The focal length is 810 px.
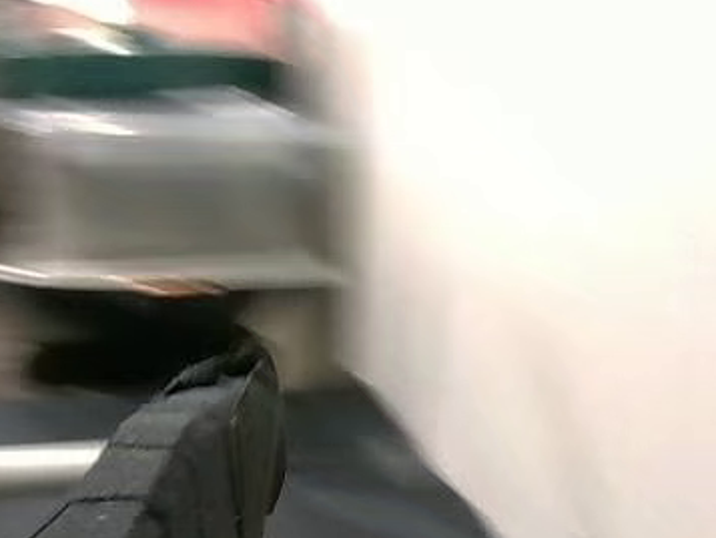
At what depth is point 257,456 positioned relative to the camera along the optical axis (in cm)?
9.2

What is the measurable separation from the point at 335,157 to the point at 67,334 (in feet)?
1.148

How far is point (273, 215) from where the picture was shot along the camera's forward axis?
2.895 feet

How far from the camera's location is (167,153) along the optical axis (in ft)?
2.763

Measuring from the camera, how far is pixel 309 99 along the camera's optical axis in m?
0.898

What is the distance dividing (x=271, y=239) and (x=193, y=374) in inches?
31.19

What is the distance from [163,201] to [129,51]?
0.176m

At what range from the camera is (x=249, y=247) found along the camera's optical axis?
879mm

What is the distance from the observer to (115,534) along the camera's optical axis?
0.221 feet

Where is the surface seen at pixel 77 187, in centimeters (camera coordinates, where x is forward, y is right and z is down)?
(82.6, -26.4, -7.6)

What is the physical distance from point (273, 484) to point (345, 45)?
2.507 feet

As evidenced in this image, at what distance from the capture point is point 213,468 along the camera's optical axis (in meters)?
0.080

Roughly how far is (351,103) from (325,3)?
0.116 metres

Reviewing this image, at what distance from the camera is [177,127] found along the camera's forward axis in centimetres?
84.4

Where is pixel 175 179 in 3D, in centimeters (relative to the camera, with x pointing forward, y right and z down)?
(84.6, -17.7, -8.7)

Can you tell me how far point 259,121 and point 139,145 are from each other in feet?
0.394

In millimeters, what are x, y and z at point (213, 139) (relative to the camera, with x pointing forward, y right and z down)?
(852, -141, -128)

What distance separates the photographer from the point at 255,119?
86.8 cm
